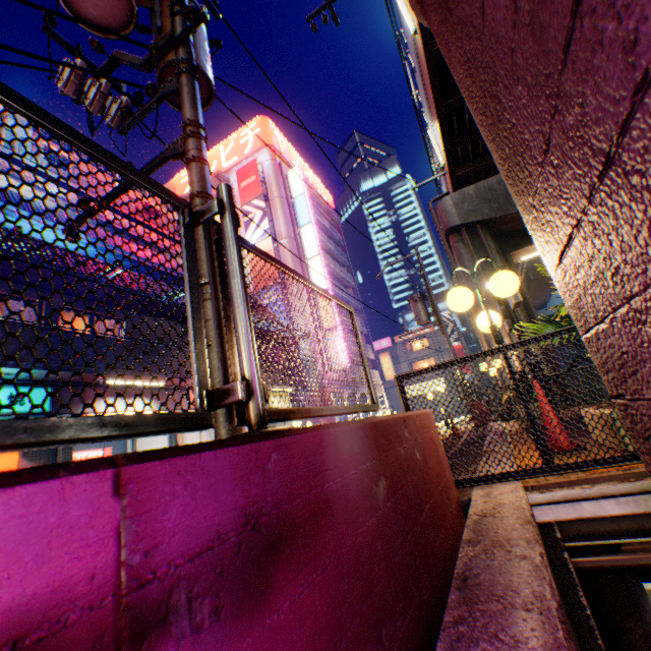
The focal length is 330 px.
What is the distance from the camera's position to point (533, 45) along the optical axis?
128 cm

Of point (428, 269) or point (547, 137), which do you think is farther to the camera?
point (428, 269)

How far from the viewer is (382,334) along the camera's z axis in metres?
78.7

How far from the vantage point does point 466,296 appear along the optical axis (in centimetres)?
349

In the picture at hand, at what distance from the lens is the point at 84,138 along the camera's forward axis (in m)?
1.28

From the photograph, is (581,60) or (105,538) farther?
(581,60)

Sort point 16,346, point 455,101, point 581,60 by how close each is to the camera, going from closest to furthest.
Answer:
point 581,60, point 16,346, point 455,101

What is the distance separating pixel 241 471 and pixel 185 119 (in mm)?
3785

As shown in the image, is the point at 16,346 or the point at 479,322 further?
the point at 16,346

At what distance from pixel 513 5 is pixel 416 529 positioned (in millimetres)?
2386

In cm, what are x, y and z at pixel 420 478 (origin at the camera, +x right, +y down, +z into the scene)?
(59, 96, 203)

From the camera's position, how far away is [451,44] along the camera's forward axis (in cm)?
244

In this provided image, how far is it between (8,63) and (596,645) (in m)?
9.01

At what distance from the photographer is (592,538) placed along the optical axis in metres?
2.79

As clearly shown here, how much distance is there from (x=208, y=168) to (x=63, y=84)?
2.99m

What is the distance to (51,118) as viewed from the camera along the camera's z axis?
1.18m

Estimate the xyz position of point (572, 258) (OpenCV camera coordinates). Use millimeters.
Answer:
(1287, -348, 1698)

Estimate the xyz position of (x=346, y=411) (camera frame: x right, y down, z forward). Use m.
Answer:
(0.17, 0.69, 2.61)

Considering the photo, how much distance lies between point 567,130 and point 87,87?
6179 mm

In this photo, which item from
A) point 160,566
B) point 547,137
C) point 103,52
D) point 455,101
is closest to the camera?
point 160,566

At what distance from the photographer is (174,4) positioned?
3918 millimetres

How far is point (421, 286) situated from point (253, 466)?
79.8m

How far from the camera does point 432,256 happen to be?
76875mm
